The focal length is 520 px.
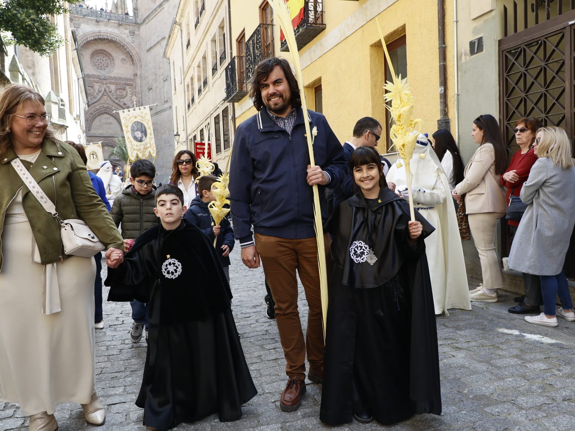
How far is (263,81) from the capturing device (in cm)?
328

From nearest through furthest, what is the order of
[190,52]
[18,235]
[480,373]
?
[18,235] → [480,373] → [190,52]

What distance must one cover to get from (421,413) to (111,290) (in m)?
1.98

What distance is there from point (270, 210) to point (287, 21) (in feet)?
3.64

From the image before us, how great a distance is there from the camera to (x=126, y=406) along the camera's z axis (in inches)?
135

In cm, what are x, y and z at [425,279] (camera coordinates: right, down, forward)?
(79, 37, 300)

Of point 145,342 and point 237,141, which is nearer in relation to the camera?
point 237,141

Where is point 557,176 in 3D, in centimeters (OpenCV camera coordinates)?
(245, -35, 476)

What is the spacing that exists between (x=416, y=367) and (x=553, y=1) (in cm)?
597

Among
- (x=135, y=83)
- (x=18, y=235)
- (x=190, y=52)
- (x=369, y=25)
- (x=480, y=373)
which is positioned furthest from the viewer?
(x=135, y=83)

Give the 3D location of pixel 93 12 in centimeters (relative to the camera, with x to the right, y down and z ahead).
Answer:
(-2280, -2385, 6141)

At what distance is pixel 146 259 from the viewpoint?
322 cm

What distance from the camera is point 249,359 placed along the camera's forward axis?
170 inches

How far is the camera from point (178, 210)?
326 centimetres

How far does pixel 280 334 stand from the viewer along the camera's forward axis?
132 inches

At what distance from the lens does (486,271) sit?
19.5 feet

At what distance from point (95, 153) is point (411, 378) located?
21327 millimetres

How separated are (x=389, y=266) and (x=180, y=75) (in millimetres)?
33469

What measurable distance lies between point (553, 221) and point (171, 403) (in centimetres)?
374

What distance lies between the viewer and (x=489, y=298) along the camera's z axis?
5.92 meters

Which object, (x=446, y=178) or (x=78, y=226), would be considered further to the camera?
(x=446, y=178)

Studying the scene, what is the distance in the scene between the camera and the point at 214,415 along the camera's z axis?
10.6ft
